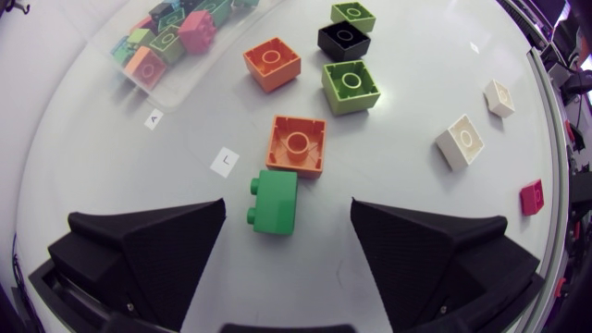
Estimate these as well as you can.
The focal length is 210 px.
Longest side of the small dark-green duplo brick at <276, 203> — how long? Answer in cm. Round it. Use a full sentence.

Lengthwise, the small dark-green duplo brick at <276, 203> comes in at around 3 cm.

From this photo, how wide is the small dark-green duplo brick at <276, 203>? Answer in cm. Round it. Use a full sentence.

The small dark-green duplo brick at <276, 203> is approximately 2 cm in width.

Please give distance of the orange square brick at <298, 146> from the black brick at <343, 39>. Answer in cm. Round it. Use a full sentence.

The actual distance between the orange square brick at <298, 146> and the black brick at <343, 39> is close to 10 cm.

Report the depth value at the lime-green brick at <351, 85>. Answer in cm. Round it. Use a full sentence.

The lime-green brick at <351, 85> has a depth from the camera of 14 cm.

If I'm looking through this camera, how far away is the small dark-green duplo brick at <276, 203>? Answer in cm. Round it. Use a full sentence.

The scene depth at the small dark-green duplo brick at <276, 203> is 10 cm.

